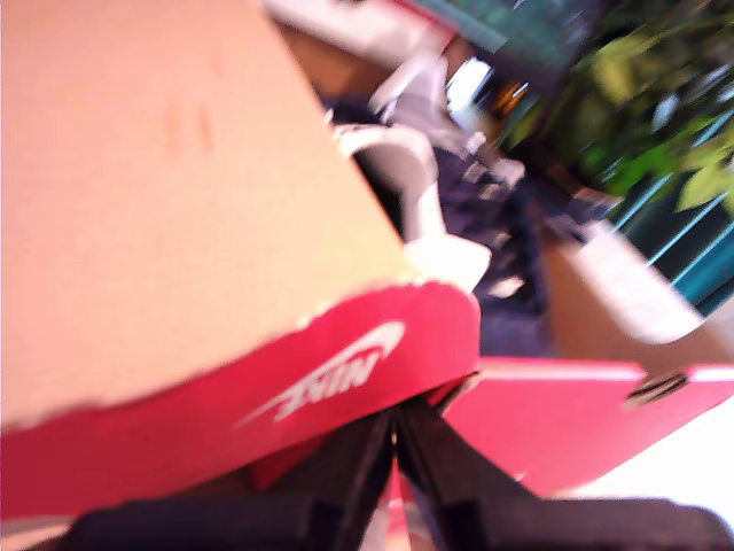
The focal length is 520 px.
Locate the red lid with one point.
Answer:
[345, 367]

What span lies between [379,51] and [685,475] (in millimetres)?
388

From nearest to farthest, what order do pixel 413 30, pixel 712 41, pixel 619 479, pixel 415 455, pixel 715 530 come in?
pixel 715 530, pixel 415 455, pixel 619 479, pixel 413 30, pixel 712 41

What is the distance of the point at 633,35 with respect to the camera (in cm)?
56.5

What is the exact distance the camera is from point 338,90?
0.419m

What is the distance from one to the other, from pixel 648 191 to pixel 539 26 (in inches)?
14.04

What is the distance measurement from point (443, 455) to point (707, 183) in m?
0.737

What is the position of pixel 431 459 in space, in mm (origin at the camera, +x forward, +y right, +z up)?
(90, 9, -30)

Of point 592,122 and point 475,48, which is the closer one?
point 475,48

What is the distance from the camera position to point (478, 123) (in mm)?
655

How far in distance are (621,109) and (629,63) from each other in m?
0.047

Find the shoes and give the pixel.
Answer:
[459, 195]

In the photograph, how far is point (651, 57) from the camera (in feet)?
1.838

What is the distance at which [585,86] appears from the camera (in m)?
0.575

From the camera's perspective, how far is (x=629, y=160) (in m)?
0.707

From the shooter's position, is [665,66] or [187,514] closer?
[187,514]

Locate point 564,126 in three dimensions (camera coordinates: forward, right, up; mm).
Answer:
(615, 218, 188)

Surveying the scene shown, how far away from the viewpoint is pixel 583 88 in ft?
1.900

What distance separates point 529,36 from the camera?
48.0 cm
